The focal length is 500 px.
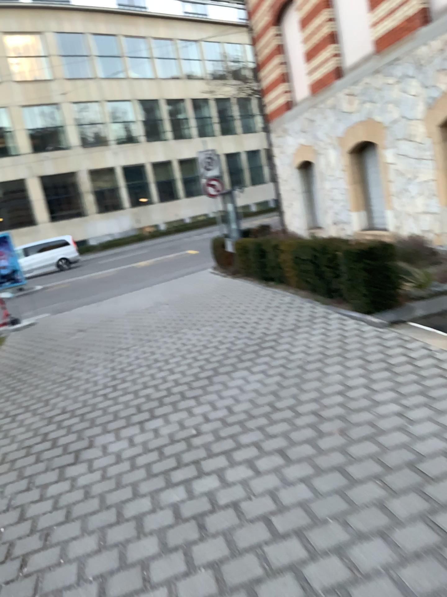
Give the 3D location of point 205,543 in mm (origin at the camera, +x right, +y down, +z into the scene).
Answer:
(-81, 1161, 2311)

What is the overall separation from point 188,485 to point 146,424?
113cm

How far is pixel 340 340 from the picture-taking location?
491cm

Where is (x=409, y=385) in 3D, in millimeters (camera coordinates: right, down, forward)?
(1353, 669, 3605)

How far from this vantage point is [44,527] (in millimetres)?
2791

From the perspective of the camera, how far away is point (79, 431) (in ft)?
13.5

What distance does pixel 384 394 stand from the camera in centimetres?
351

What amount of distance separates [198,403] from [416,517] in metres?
2.27

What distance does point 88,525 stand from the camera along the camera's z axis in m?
2.71

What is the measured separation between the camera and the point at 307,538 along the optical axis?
2176 millimetres

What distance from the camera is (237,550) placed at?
87.0 inches

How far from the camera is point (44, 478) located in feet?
11.2

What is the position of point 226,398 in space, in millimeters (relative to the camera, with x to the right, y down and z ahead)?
(29, 885, 4145)

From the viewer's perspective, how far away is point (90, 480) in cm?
322

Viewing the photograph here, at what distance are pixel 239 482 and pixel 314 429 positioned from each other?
70 cm

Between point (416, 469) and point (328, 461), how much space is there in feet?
1.57
